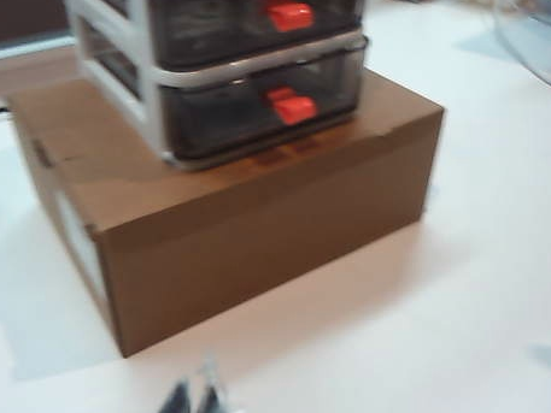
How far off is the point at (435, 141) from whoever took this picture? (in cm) approximately 36.8 cm
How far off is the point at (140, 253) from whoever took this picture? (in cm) approximately 27.3 cm
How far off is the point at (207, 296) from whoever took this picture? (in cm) approximately 31.9 cm
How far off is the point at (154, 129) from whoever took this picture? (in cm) approximately 29.2 cm
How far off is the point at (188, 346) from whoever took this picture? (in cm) approximately 31.3 cm
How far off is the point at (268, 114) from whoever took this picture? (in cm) approximately 30.3 cm
